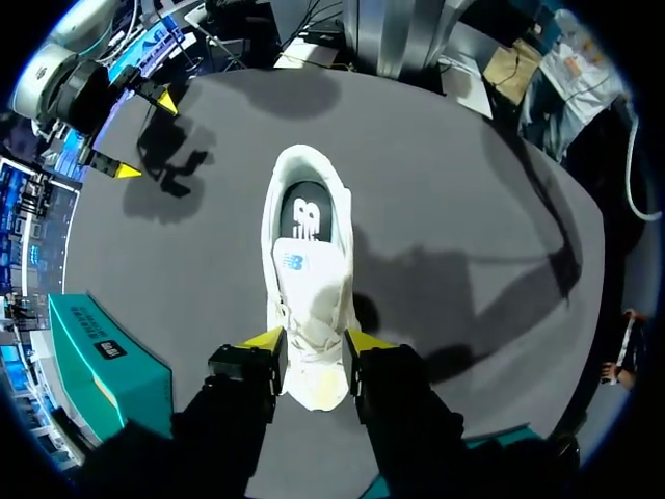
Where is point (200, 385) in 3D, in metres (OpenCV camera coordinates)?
(-0.206, 0.224, 0.267)

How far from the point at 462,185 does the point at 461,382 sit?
0.302 metres

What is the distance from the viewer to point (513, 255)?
259 millimetres

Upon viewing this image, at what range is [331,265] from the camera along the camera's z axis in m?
0.189

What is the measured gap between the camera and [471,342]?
0.250 meters

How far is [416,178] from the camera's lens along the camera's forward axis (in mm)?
285

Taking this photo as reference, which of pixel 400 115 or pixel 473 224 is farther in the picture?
pixel 400 115

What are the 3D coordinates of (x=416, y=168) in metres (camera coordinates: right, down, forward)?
(0.132, -0.116, 0.287)

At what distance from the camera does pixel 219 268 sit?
28.8 cm

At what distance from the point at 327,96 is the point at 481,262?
0.364 metres

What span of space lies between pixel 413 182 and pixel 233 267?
0.915 feet

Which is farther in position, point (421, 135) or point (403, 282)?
point (421, 135)

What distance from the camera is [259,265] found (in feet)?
0.935

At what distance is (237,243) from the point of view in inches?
11.44

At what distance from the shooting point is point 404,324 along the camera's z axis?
26.2 cm

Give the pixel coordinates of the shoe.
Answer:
[313, 301]

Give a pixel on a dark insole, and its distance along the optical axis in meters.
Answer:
[303, 213], 0.245 meters

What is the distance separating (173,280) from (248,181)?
201 millimetres

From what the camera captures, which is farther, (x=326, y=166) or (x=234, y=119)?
(x=234, y=119)
